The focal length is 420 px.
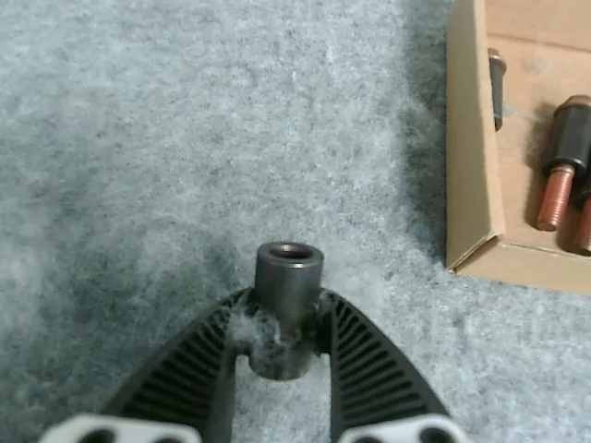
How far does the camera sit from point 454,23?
0.743 ft

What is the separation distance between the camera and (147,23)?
0.22 m

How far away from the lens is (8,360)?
147 mm

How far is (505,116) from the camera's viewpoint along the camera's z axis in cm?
22.1

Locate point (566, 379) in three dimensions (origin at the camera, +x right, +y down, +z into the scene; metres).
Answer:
(0.103, 0.063, 0.165)

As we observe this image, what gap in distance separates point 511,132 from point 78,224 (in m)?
0.21

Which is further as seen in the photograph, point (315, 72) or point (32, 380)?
point (315, 72)

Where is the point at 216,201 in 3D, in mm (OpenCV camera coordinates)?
(-39, -9, 182)

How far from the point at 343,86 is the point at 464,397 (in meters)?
0.16

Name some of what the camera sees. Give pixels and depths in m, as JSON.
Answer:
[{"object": "box", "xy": [466, 138], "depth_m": 0.179}, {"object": "dark metal cylindrical sleeve", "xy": [288, 296], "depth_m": 0.109}]

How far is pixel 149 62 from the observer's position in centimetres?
21.2

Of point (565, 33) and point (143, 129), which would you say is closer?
point (143, 129)

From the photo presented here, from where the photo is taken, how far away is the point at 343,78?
0.22 meters

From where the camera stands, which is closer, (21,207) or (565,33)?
(21,207)

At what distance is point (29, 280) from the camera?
0.16m

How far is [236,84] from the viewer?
0.21m

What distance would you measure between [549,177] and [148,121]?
193 millimetres

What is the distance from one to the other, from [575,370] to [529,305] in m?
0.03
